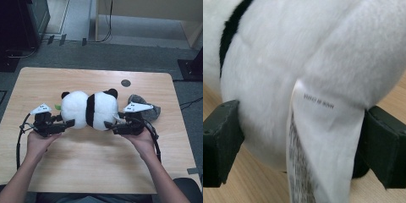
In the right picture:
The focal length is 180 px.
(1) For the spot at (242, 94) and the spot at (375, 115), how much farther from the camera is the first, in millimetres? Number only.
Solution: 27
(2) What's the range from the camera to the sewn label @ (322, 144), in millimetres? Number only.
Solution: 92
(3) How much farther from the viewer is the spot at (268, 27) than the spot at (397, 35), in millimetres? Number only.
Solution: 22
(4) How far away from the viewer does the spot at (305, 145) sit, in millimetres? Number only.
Solution: 90
(5) Looking at this photo, what's the depth of the spot at (228, 156), in millimetres? Number only.
Solution: 76
(6) Judge whether the spot at (365, 140) lies more than 50 mm away from the camera. Reply YES or NO.
Solution: YES.
(7) how far apart the sewn label @ (322, 144) and the spot at (228, 156)
Use millimetres. Number only.
Solution: 45
(8) For the log: distance between the spot at (268, 27) and the spot at (242, 94), in millimetres? Number only.
Solution: 43
